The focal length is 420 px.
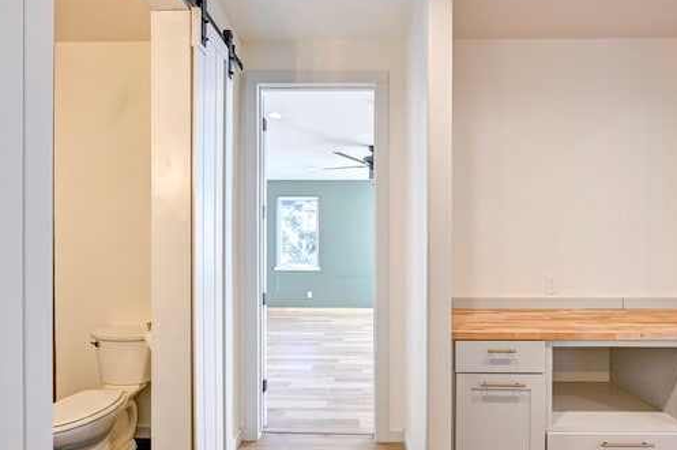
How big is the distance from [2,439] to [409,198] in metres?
2.08

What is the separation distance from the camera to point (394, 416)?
265 centimetres

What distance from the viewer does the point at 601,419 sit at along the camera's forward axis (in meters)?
2.03

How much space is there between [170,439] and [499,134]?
8.10 ft

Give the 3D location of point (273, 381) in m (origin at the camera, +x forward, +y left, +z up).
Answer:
(3.94, 0.62, -1.50)

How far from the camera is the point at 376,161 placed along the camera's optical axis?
2.73m

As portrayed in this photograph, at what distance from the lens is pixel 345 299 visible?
8.28 m

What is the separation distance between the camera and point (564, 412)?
6.86ft

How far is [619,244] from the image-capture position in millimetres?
2536

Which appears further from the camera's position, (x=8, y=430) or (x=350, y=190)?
(x=350, y=190)

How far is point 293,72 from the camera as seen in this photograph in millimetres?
2784

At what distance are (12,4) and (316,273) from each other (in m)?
7.60

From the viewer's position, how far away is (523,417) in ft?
6.31

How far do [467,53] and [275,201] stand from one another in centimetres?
612

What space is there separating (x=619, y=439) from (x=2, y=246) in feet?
8.19

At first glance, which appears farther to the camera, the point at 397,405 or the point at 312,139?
the point at 312,139

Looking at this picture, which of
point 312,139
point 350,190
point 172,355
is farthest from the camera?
point 350,190

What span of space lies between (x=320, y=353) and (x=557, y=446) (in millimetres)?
3329

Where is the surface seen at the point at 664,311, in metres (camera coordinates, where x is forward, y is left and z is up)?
(2.45, -2.01, -0.53)

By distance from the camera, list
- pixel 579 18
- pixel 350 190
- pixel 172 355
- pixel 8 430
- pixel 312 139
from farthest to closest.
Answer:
pixel 350 190
pixel 312 139
pixel 579 18
pixel 172 355
pixel 8 430

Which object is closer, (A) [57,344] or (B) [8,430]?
(B) [8,430]

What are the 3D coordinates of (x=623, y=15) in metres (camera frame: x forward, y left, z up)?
(2.33, -1.59, 1.16)

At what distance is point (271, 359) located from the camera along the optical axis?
4.75 m
